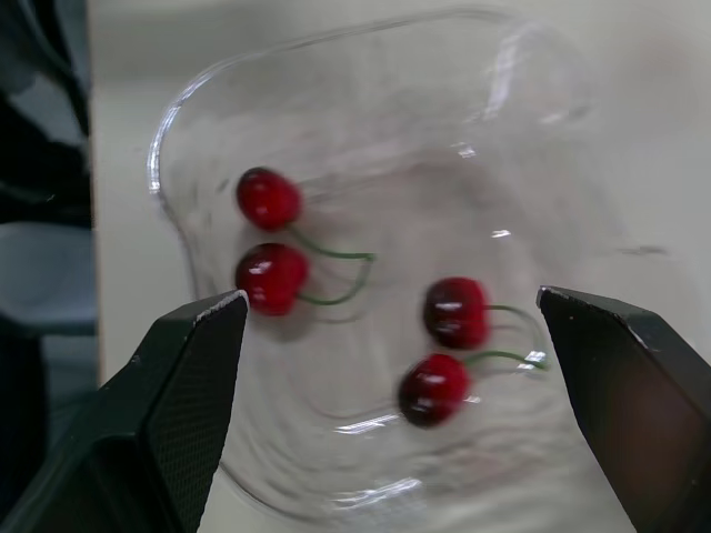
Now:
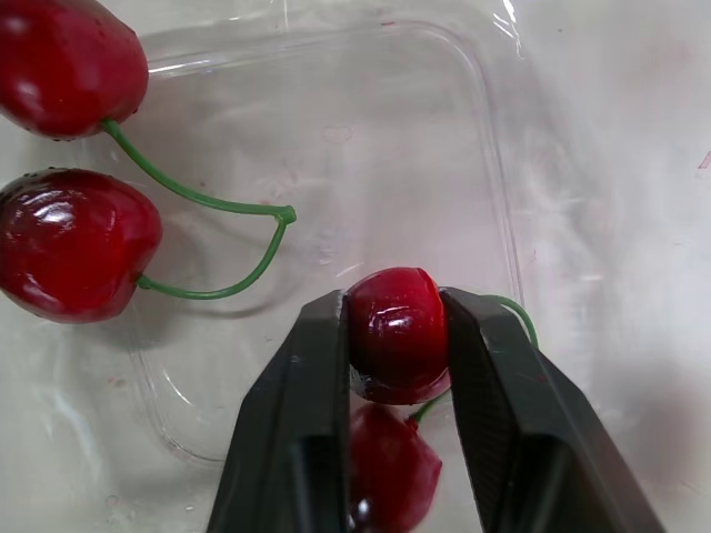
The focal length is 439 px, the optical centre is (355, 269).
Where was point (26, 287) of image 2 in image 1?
[253, 294]
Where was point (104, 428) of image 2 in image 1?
[273, 386]
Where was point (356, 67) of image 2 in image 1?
[400, 192]
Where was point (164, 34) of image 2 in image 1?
[307, 186]
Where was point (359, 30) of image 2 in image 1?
[400, 175]
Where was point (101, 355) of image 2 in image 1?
[273, 344]
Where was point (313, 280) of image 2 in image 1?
[385, 299]
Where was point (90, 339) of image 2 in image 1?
[267, 336]
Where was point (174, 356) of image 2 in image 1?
[311, 344]
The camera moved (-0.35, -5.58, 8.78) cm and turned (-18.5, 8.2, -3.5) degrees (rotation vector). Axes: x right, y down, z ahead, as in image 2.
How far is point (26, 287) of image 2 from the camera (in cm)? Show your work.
Match in image 1: (253, 294)
Lens distortion: small
With the camera's turn undone = (253, 294) rotated by (18.5, -8.2, 3.5) degrees = (181, 138)
Parallax in x = 181 - 26 = 155 px
Pixels from centre = 181 - 355 = -174 px
Depth = (focal length * move right - pixels from centre * move ahead) / parallax = (439 * (-0.35) - (-174) * 8.78) / 155 = (-153.65 - (-1527.72)) / 155 = 1374.07 / 155 = 8.9 cm
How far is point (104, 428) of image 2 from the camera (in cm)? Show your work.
Match in image 1: (273, 386)
Lens distortion: small
With the camera's turn undone = (273, 386) rotated by (18.5, -8.2, 3.5) degrees = (206, 236)
Parallax in y = 236 - 428 = -192 px
Pixels from centre = 236 - 269 = -33 px
Depth = (focal length * move down - pixels from centre * move ahead) / parallax = (439 * (-5.58) - (-33) * 8.78) / (-192) = (-2449.62 - (-289.74)) / (-192) = -2159.88 / (-192) = 11.2 cm
